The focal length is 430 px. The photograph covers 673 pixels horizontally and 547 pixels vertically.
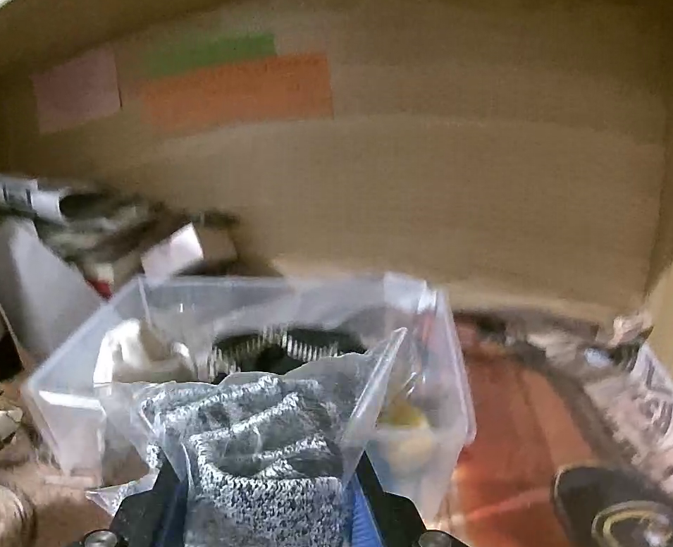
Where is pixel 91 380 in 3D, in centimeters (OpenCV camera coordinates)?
(-17.3, 7.2, 26.6)

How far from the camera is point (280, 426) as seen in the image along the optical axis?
0.103m

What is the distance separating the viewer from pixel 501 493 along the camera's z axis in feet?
0.745

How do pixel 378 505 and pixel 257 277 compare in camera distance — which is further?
pixel 257 277

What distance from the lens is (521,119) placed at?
13.46 inches

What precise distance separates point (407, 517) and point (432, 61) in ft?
1.183

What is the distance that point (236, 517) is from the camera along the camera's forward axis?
0.087 m

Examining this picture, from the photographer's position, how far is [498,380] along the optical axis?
0.339 meters

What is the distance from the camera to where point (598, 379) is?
33.2 centimetres

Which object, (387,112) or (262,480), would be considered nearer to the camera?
(262,480)

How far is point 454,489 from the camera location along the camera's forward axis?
234mm

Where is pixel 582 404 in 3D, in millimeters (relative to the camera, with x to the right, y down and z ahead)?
(201, 92, 296)

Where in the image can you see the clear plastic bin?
[452, 408]

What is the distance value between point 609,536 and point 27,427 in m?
0.432

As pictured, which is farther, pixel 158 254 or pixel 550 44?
pixel 158 254

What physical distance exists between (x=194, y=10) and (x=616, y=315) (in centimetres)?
50.2

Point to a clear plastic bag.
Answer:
[261,464]

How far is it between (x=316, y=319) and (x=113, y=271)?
0.673ft

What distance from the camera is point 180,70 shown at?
1.300ft
